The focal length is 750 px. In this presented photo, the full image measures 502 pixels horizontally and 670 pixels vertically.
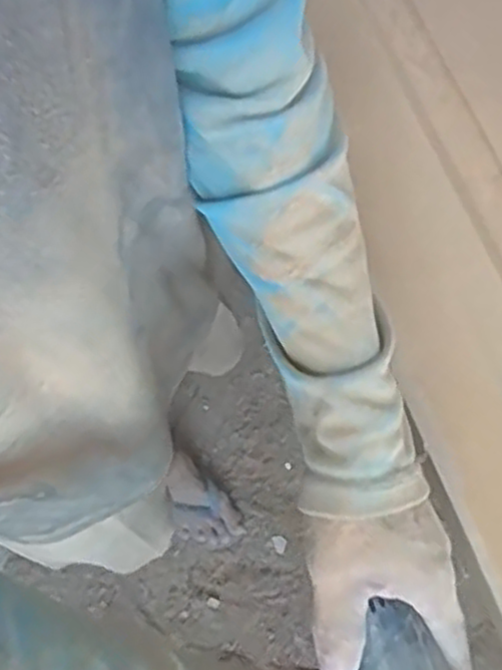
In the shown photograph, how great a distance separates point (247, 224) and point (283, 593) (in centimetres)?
102.3

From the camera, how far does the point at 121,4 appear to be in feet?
0.921

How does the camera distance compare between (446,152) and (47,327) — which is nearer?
(47,327)

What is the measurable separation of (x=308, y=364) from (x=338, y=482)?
0.206ft

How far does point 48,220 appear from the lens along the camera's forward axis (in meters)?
0.292

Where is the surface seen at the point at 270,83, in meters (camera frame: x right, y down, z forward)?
(0.010, -0.124, 0.365)

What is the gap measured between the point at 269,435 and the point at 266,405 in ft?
0.178

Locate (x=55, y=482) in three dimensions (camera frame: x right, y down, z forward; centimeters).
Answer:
(-14.0, 10.6, 55.5)

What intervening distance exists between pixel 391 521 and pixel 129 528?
42.3 cm

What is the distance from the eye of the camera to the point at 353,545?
38.2 centimetres

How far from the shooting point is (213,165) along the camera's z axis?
1.308 feet

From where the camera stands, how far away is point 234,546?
130.0 cm

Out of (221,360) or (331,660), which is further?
(221,360)

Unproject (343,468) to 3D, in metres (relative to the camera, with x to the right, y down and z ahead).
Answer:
(0.047, 0.068, 0.384)

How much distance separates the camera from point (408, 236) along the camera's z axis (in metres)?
0.502

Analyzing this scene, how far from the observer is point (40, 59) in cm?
25.0

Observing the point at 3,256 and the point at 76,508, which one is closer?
the point at 3,256

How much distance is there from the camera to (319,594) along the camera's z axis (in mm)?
388

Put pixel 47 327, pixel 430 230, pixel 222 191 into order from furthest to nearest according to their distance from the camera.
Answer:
pixel 430 230 → pixel 222 191 → pixel 47 327

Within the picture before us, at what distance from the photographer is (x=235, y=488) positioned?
1.326 m

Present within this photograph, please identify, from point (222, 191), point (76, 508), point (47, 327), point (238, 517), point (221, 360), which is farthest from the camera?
point (238, 517)

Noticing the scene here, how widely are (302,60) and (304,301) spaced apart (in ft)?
0.391

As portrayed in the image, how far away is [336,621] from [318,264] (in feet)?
0.598
